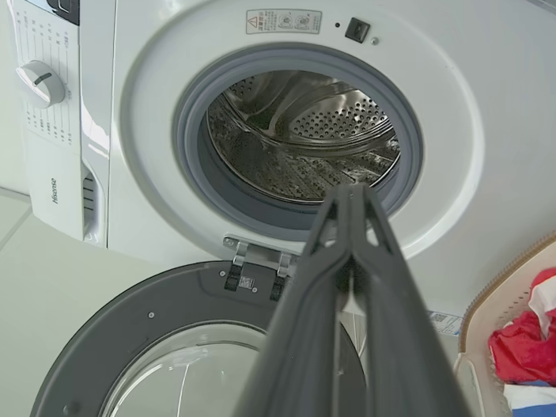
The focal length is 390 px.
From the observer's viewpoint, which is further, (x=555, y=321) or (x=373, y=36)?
(x=555, y=321)

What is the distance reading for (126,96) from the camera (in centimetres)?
50.1

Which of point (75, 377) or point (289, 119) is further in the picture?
point (289, 119)

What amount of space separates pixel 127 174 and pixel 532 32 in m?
0.541

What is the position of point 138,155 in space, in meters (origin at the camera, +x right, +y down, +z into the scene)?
(-0.192, -0.075, 0.578)

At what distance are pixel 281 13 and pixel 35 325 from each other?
114.1 centimetres

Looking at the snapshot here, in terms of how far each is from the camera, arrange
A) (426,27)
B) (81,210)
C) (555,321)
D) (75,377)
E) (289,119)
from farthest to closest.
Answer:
1. (289,119)
2. (81,210)
3. (75,377)
4. (555,321)
5. (426,27)

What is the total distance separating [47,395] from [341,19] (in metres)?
0.597

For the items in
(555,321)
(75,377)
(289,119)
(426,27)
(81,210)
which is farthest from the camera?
(289,119)

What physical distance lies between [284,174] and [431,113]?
51.4 cm

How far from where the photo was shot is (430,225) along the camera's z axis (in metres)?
0.589

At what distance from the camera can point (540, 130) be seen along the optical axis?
0.427m

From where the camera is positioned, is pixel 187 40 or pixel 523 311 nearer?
pixel 187 40

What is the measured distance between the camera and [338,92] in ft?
2.846

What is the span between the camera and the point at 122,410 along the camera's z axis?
1.899ft

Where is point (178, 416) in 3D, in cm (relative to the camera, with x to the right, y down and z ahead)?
(-13.5, 28.6, 59.3)

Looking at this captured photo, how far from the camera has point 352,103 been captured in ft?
2.934

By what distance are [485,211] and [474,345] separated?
219mm

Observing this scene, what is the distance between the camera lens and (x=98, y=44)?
45.3cm

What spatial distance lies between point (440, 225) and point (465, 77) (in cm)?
25.4

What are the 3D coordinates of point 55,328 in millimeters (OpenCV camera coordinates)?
(-594, 321, 1190)

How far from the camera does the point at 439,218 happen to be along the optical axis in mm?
575

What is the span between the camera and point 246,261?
2.211 ft
